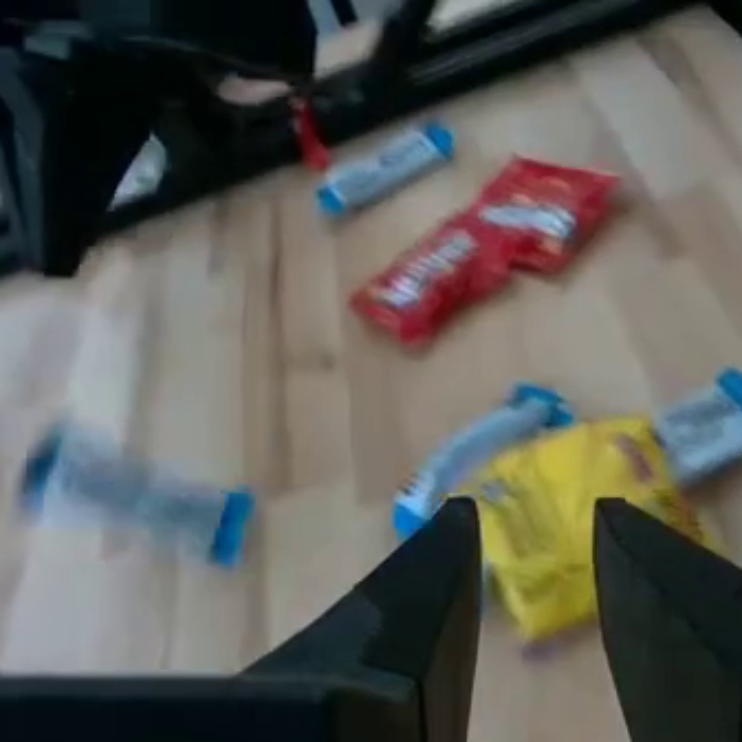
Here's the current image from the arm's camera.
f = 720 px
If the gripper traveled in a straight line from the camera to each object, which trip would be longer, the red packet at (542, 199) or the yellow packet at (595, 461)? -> The red packet
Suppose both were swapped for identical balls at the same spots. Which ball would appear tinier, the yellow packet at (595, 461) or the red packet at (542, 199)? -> The red packet
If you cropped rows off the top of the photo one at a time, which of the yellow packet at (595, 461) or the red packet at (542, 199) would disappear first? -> The red packet
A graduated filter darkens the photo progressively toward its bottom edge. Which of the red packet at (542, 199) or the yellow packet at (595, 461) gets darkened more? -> The yellow packet
